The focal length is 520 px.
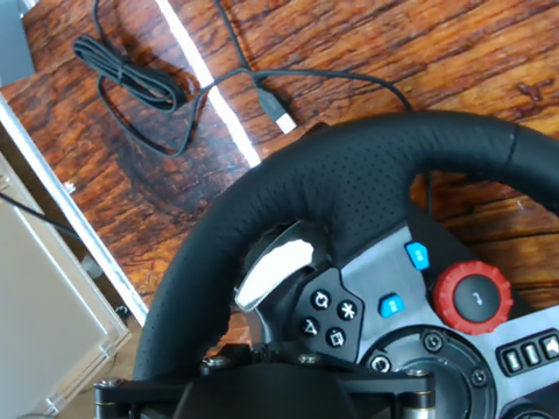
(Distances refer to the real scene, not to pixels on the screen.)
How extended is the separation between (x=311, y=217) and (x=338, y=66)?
155 millimetres

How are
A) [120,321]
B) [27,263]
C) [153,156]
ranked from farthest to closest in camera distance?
[120,321] → [27,263] → [153,156]

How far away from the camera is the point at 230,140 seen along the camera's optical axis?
44.2 centimetres

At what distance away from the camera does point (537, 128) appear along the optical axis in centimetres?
33.2

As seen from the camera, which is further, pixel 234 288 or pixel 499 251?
pixel 499 251

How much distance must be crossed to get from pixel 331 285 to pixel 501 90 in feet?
0.577

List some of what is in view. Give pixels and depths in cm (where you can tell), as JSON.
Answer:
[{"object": "black cable", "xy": [140, 94]}, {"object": "red knob", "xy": [473, 295], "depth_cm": 24.4}]

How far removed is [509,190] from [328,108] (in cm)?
13.6

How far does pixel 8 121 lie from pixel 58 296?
1.644 meters

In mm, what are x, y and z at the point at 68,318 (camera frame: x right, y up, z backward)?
(-828, -426, -2044)

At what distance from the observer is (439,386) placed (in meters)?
0.254

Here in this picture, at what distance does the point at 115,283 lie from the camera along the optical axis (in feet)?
2.055

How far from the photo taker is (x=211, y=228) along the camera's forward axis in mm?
240

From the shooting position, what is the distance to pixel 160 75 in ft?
1.399

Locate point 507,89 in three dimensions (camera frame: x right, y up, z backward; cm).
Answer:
(14.0, 7.4, -32.9)

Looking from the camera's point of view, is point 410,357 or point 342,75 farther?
point 342,75

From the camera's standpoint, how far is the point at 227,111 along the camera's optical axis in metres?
0.428

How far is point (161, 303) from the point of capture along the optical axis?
23.8cm
